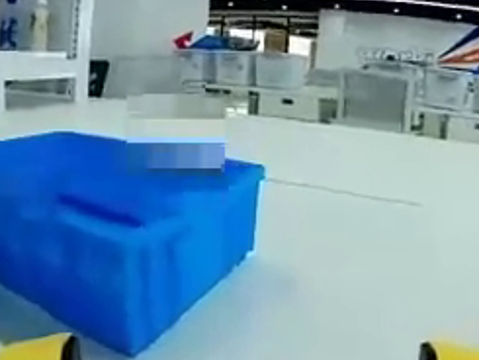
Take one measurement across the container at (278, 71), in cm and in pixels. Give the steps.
Actual size ~ 33.0 cm
Opposite edges: (255, 68), (305, 73)
Size in the image = sqrt((305 - 255)**2 + (73 - 68)**2) = 50 px
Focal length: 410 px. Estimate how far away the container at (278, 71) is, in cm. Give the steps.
Distance = focal length * actual size / size in the image = 410 * 33.0 / 50 = 270.6 cm
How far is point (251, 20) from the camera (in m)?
5.269
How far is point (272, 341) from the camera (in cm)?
21.5
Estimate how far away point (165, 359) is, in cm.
19.2
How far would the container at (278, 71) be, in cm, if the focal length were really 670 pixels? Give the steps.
Distance = focal length * actual size / size in the image = 670 * 33.0 / 50 = 442.2 cm
